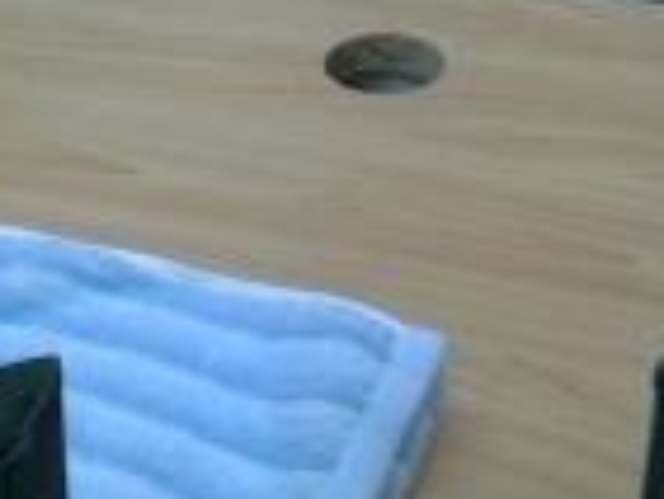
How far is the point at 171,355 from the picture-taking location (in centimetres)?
27.2

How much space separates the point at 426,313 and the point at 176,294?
7.5 centimetres

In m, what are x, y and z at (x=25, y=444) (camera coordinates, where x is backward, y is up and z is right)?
(-0.083, -0.016, -0.026)

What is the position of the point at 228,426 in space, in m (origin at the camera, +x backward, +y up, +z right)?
(-0.255, -0.045, -0.026)

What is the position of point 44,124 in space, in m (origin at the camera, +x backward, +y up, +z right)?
(-0.398, 0.048, -0.112)

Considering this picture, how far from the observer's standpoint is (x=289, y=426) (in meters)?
0.249

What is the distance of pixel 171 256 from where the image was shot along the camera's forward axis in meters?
0.332

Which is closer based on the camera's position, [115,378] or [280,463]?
[280,463]

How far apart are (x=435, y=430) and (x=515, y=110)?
0.165 metres

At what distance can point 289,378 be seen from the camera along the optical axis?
0.260 meters

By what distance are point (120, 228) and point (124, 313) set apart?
66 mm

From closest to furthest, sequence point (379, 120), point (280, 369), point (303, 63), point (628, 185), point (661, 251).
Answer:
point (280, 369)
point (661, 251)
point (628, 185)
point (379, 120)
point (303, 63)

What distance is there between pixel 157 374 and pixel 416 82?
7.66 inches

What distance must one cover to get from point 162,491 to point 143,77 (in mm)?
229

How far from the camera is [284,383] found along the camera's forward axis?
259 millimetres

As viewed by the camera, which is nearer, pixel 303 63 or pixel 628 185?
pixel 628 185

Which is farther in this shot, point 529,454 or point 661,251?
point 661,251

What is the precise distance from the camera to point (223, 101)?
0.408m

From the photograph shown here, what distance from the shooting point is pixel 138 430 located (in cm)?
25.2

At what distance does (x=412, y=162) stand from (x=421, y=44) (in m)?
0.087

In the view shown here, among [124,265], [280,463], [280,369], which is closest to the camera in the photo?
[280,463]

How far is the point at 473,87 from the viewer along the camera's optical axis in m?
0.412

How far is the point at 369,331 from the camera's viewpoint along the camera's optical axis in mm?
262
